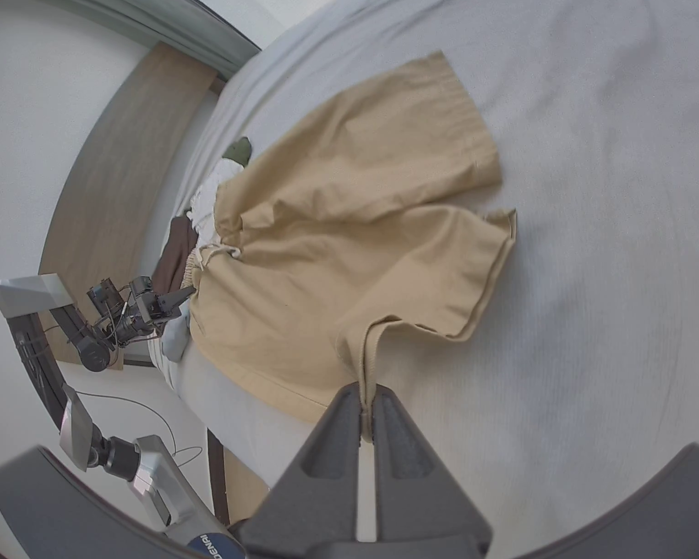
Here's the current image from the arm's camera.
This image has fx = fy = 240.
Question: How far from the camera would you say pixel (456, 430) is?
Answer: It's 0.156 meters away.

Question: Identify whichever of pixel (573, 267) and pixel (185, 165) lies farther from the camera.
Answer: Pixel (185, 165) is more distant.

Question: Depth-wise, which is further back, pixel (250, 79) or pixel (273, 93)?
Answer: Pixel (250, 79).

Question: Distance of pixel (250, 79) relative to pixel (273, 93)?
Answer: approx 0.408 meters

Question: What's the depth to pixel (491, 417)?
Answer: It's about 0.143 meters away.

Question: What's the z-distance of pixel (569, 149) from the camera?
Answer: Approximately 0.127 meters.

